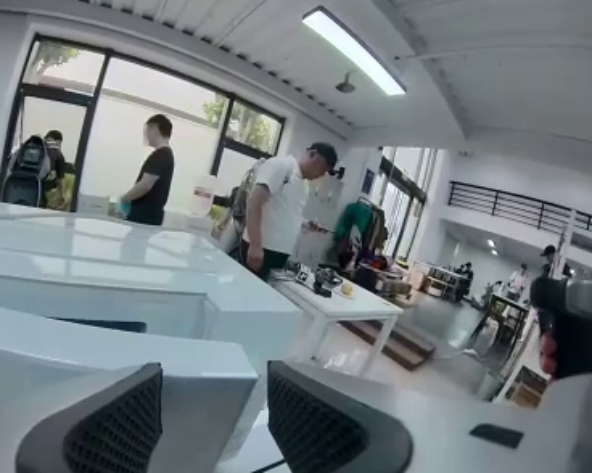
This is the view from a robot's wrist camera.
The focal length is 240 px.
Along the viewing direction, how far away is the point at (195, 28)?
Approximately 202.0 cm.
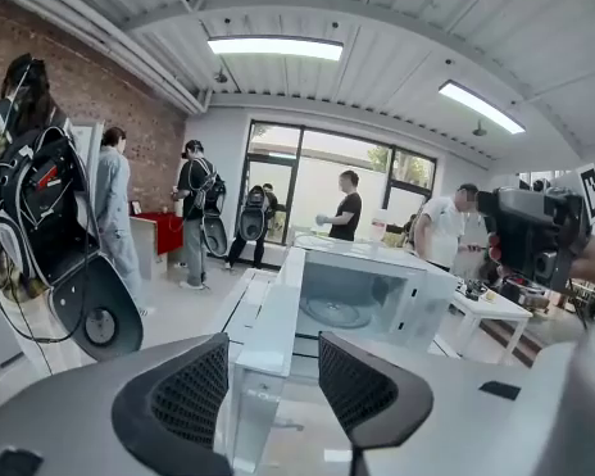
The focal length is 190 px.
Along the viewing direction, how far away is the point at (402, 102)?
Approximately 228.6 cm.
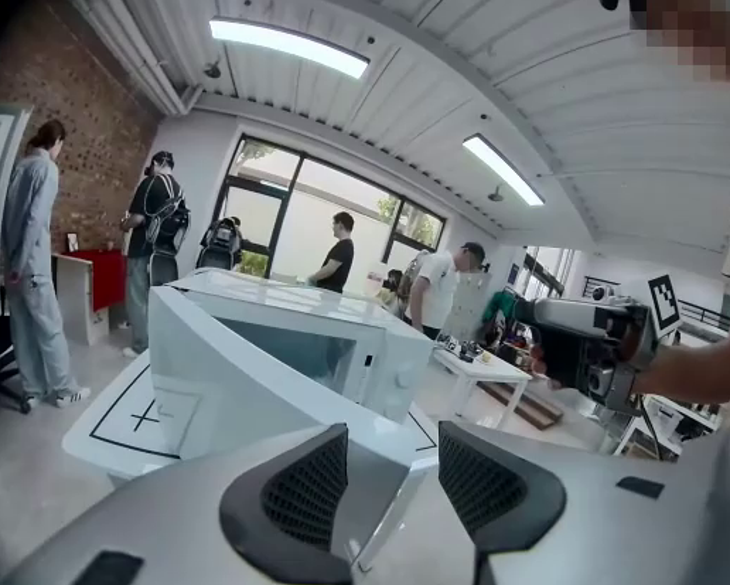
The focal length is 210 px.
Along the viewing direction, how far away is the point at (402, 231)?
Approximately 354.9 cm.
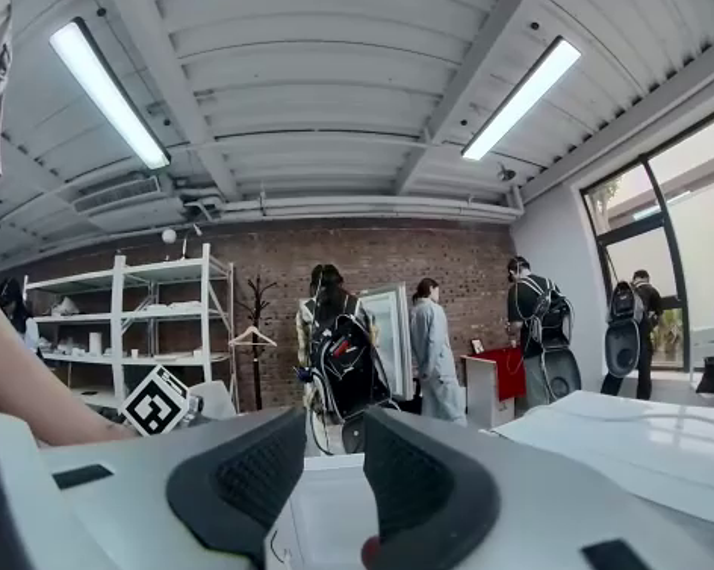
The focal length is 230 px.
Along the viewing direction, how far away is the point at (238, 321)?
Approximately 228.5 cm.
